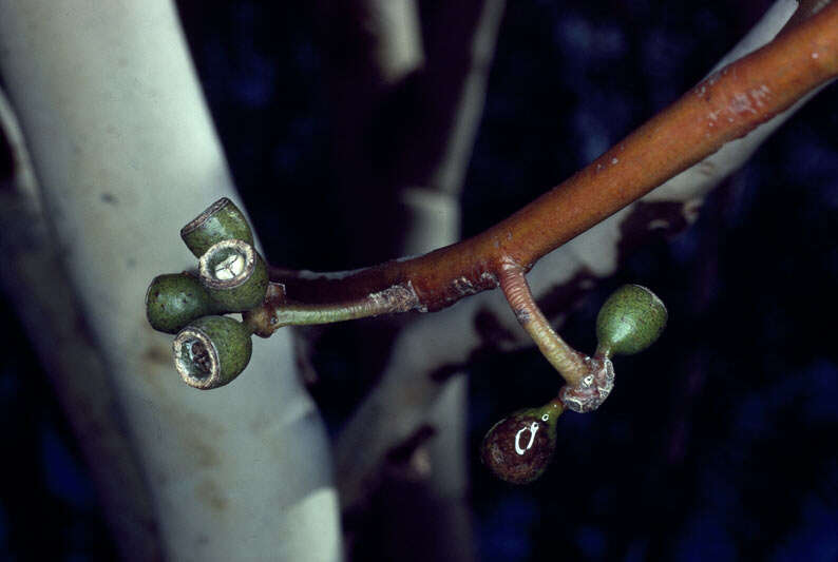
Input: What is the distance between the camera and the cluster of gum nuts @ 537,424, in centimeters?
Output: around 10cm
Input: What depth does the camera see the pale green stem @ 540,326 at, in centimeters?
Output: around 10cm
Input: i need the depth for pixel 11,41
Give it in centimeters.
Output: around 14cm
Input: Pixel 549,218 is how far from the camera, in centimeters?
Output: around 10cm
